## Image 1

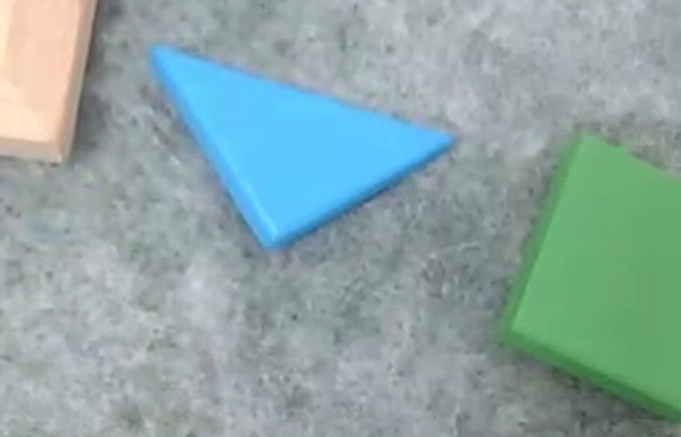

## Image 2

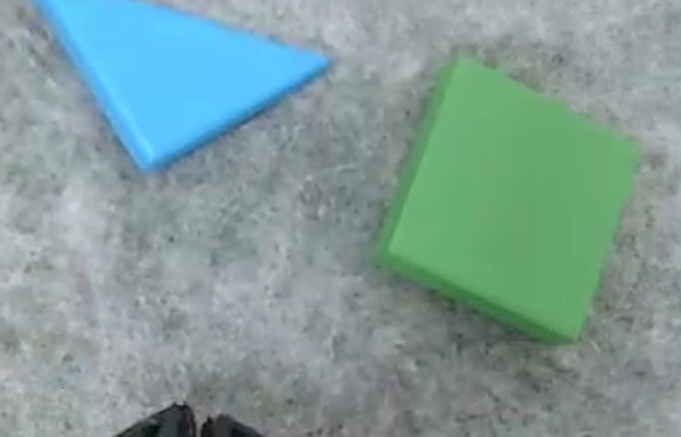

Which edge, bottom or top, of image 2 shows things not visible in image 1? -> bottom
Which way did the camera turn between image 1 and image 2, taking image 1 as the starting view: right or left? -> right
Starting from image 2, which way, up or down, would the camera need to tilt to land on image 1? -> up
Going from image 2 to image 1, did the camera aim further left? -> yes
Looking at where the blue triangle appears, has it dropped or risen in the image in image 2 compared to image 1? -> risen
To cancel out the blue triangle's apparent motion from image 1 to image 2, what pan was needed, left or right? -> left
